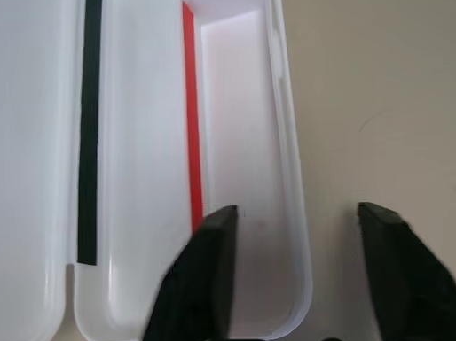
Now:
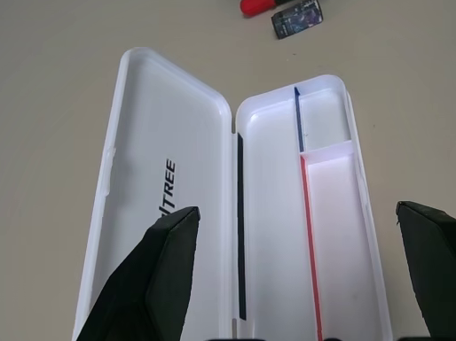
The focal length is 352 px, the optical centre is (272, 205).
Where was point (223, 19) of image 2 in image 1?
out of view
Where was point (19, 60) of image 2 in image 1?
out of view
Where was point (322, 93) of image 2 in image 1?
out of view
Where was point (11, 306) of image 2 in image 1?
out of view
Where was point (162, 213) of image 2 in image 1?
out of view
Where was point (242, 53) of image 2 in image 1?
out of view
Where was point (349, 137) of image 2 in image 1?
out of view
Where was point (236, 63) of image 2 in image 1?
out of view
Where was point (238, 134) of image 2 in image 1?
out of view
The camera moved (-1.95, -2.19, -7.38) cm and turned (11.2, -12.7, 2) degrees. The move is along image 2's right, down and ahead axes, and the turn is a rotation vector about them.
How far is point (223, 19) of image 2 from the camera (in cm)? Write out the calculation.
Same point in image 1: out of view, so can't triangulate
Depth ≈ 35.0 cm
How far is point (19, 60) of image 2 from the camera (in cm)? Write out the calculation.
Same point in image 1: out of view, so can't triangulate
Depth ≈ 45.1 cm
